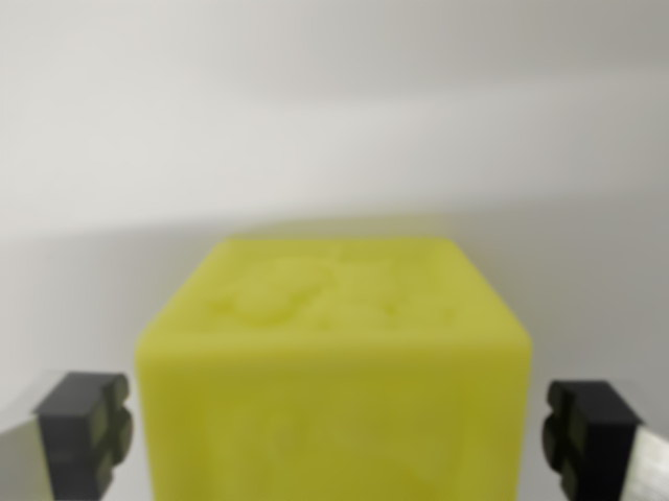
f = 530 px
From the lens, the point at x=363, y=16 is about 0.105 m away.
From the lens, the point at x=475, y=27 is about 0.105 m away.
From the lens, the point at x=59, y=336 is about 0.126 m away.
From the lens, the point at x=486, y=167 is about 0.113 m away.
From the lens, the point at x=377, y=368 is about 0.075 m away.
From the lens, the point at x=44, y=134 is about 0.112 m away.
